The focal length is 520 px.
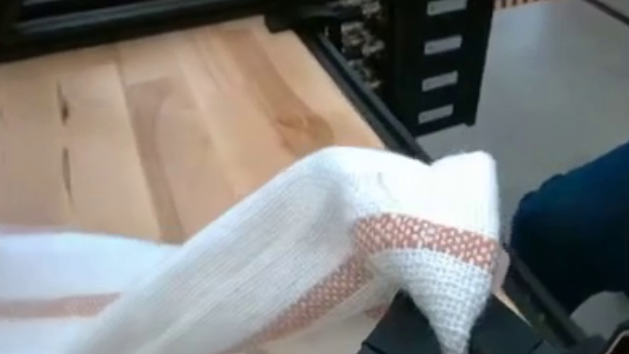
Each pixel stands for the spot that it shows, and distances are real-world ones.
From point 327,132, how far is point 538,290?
0.169 m

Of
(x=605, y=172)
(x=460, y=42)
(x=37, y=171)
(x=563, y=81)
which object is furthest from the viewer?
(x=563, y=81)

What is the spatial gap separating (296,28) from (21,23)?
0.209m

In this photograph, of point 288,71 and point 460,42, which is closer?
point 288,71

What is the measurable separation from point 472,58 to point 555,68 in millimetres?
1667

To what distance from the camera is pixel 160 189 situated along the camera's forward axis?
0.316 m

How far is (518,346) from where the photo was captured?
0.066 m

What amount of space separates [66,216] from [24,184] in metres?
0.043

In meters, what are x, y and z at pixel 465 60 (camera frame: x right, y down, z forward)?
(0.169, -0.130, 0.570)

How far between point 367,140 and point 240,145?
81 mm

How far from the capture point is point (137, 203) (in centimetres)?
30.8

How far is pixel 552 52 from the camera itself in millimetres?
2108

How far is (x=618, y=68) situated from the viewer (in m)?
1.977

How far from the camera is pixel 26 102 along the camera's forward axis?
394 mm

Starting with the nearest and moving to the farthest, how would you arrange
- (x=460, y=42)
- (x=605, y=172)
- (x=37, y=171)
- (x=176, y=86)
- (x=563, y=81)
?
(x=37, y=171) < (x=176, y=86) < (x=460, y=42) < (x=605, y=172) < (x=563, y=81)

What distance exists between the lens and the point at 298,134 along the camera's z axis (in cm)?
34.8

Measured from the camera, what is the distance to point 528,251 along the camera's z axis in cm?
73.7

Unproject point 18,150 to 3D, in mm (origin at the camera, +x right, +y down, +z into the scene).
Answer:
(-180, -15, 352)

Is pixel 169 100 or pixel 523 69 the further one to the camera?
pixel 523 69

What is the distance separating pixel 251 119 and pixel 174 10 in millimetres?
156

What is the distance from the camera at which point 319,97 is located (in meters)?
0.380

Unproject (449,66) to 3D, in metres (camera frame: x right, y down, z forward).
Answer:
(0.151, -0.122, 0.569)
